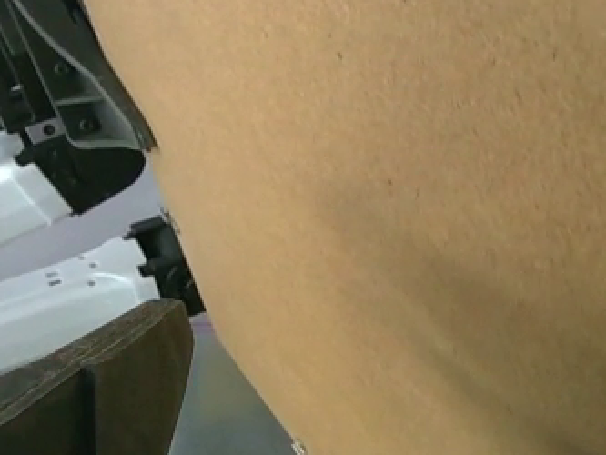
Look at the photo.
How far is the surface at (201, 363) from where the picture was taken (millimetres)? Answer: Approx. 935 millimetres.
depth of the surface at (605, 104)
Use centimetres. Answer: Approx. 8.8 centimetres.
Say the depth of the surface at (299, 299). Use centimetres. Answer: Approx. 24.9 centimetres.
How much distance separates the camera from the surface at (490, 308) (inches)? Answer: Approx. 5.3 inches.
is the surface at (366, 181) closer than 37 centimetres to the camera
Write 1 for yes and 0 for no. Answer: 1
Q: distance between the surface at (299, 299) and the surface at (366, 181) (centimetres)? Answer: Approx. 9.5 centimetres.
